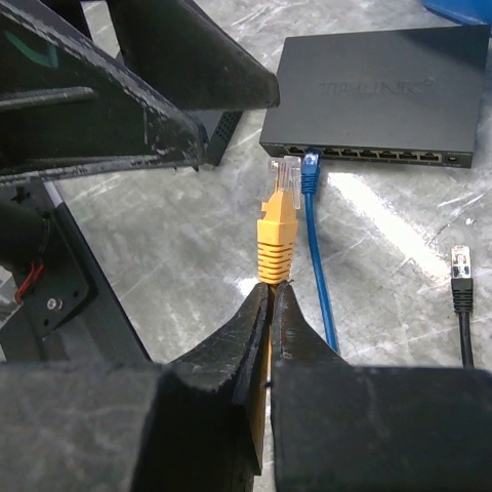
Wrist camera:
Q: the yellow network plug @ <278, 224> how wide
A: That'd be about 1.2 centimeters.
Q: Length of the yellow network plug @ <278, 224>?
A: That's around 4.3 centimeters.
Q: Estimate how far from the lens the yellow network plug @ <278, 224> is.
A: The depth is 13.4 centimeters.
